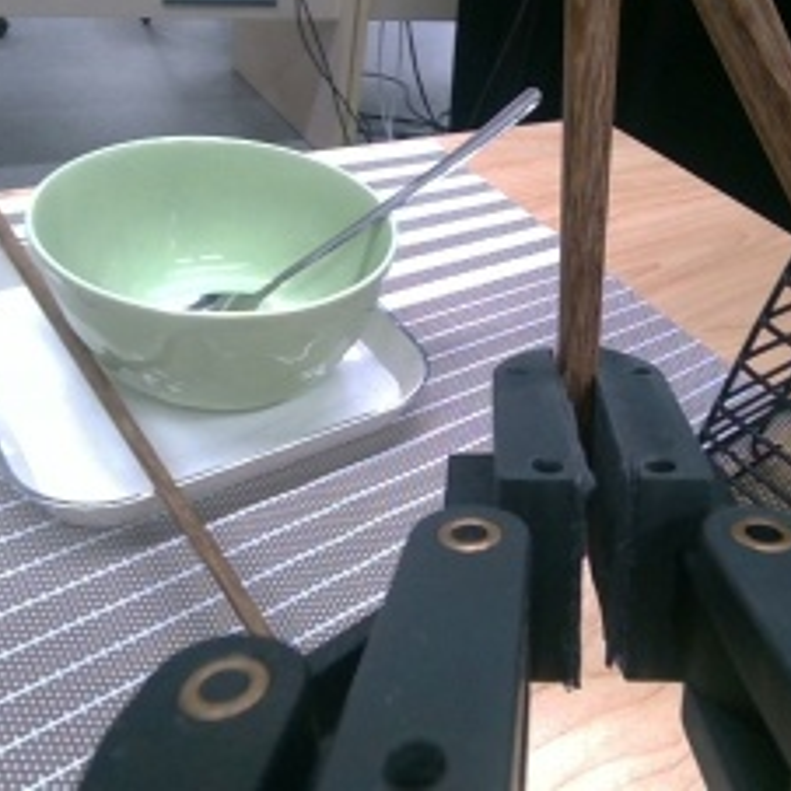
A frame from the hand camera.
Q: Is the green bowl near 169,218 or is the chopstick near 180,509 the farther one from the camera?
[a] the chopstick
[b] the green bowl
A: b
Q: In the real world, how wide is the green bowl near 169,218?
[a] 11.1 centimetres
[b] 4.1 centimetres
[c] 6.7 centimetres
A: a
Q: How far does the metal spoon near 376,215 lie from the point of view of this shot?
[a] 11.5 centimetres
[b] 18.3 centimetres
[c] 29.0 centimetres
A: c
